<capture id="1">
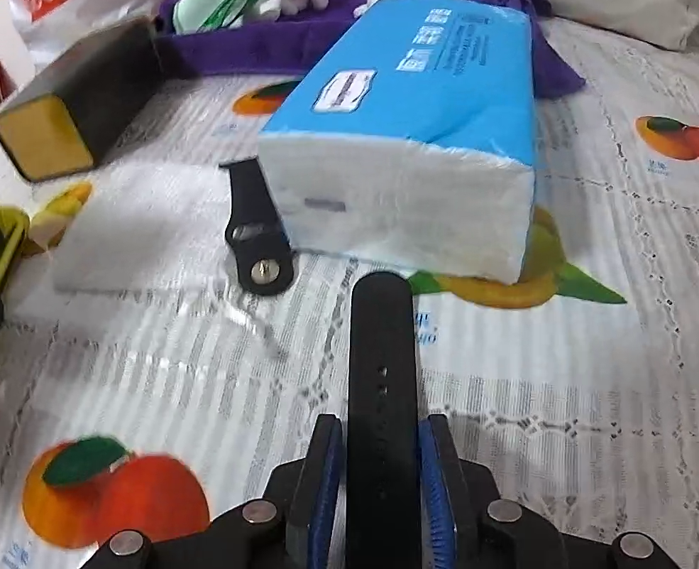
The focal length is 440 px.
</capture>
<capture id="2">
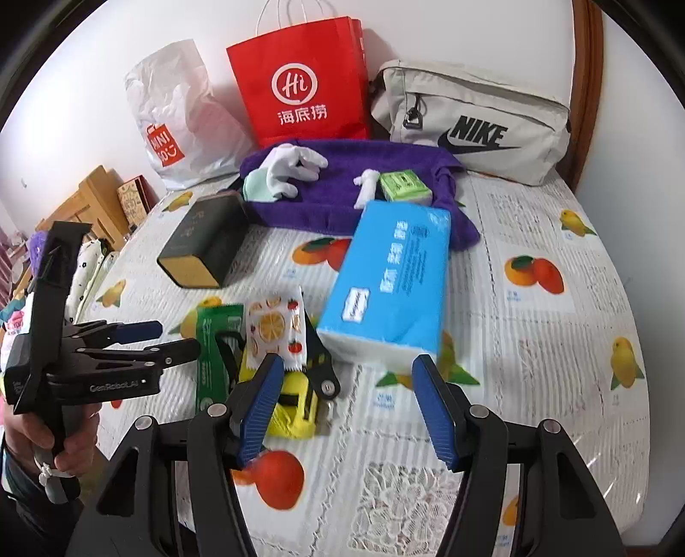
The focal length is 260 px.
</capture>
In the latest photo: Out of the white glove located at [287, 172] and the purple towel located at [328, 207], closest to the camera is the purple towel.
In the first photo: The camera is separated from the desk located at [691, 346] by 0.125 meters.
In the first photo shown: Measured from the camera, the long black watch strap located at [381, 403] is 0.124 meters away.
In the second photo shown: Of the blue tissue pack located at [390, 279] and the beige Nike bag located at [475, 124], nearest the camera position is the blue tissue pack.
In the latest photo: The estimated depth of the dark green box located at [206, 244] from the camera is 0.262 meters.
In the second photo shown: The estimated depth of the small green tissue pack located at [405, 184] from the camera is 0.320 meters.
